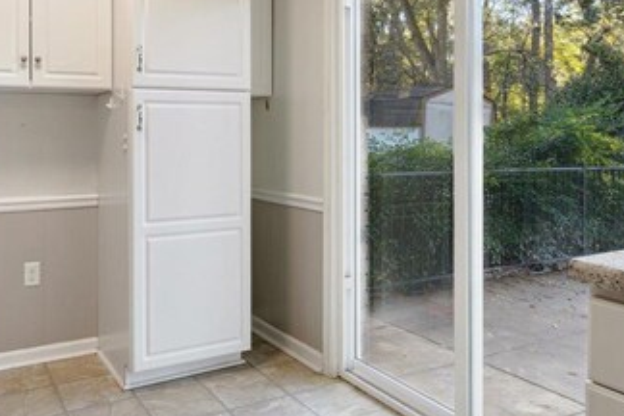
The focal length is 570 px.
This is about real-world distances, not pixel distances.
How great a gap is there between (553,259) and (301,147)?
1.33 meters

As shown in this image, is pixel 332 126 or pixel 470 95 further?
pixel 332 126

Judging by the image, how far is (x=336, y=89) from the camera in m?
2.64

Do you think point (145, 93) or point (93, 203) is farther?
point (93, 203)

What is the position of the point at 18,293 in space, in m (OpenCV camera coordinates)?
(-1.48, 0.43, 2.81)

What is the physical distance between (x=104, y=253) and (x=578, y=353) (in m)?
2.10

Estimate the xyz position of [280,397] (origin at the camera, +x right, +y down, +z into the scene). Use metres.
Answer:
(-0.15, 0.81, 2.62)

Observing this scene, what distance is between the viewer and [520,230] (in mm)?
2068

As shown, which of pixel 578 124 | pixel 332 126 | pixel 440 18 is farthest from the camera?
pixel 332 126

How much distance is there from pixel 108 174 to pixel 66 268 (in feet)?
1.92

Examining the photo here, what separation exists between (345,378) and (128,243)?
119 cm

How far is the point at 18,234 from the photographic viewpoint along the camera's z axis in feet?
9.10

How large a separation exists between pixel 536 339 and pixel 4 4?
101 inches

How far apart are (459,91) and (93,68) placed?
1.68 meters

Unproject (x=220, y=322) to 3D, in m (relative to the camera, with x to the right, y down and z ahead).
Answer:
(-0.45, 0.53, 2.79)

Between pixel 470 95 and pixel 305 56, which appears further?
pixel 305 56

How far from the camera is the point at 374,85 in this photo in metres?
2.61

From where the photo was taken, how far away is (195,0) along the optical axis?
2512mm

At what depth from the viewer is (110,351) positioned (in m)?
2.82

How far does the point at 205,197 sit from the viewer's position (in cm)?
267

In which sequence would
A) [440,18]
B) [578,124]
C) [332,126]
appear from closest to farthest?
[578,124]
[440,18]
[332,126]

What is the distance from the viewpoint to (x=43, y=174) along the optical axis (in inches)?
111

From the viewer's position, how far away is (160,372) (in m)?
2.71
